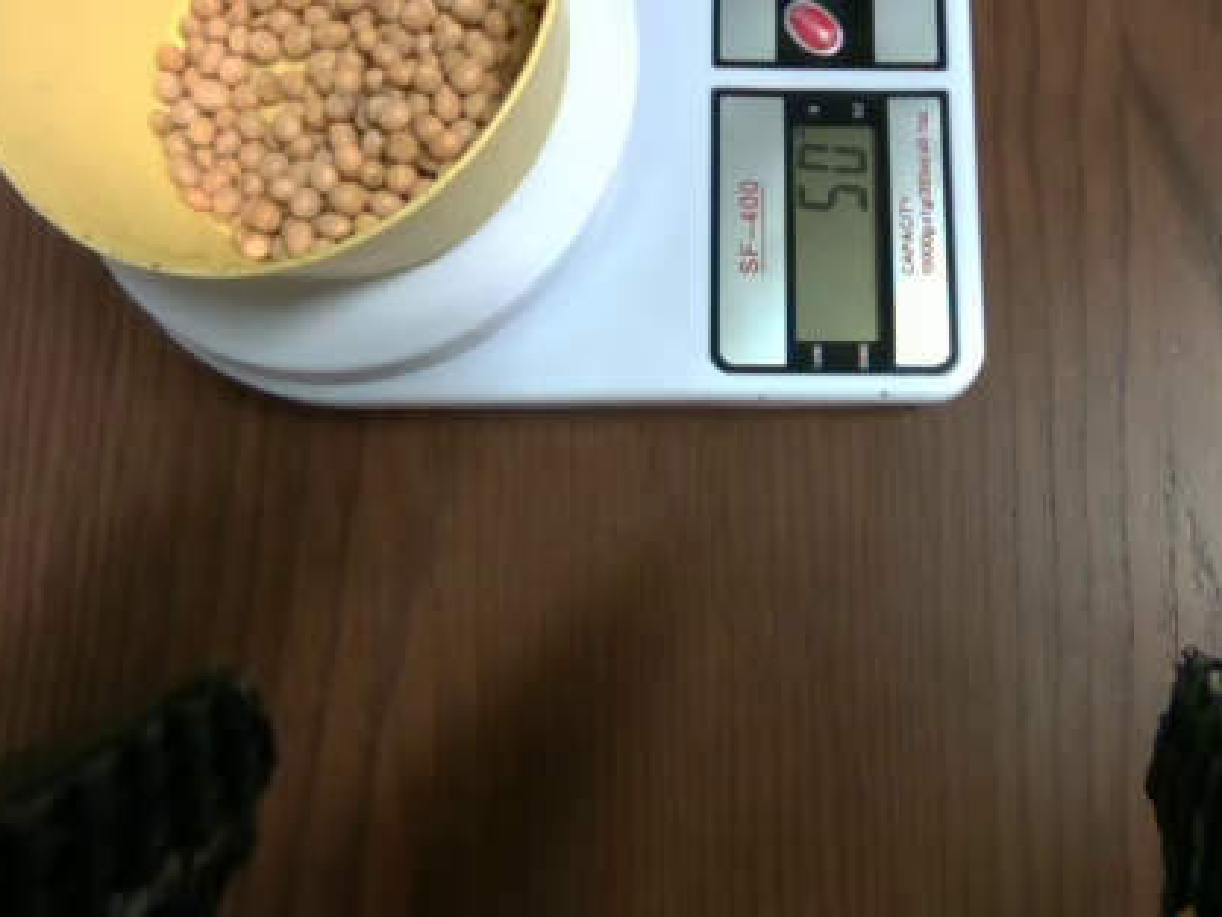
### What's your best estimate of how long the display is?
5.1 cm

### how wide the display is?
1.8 cm

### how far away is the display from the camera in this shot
21.4 cm

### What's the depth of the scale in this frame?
21.6 cm

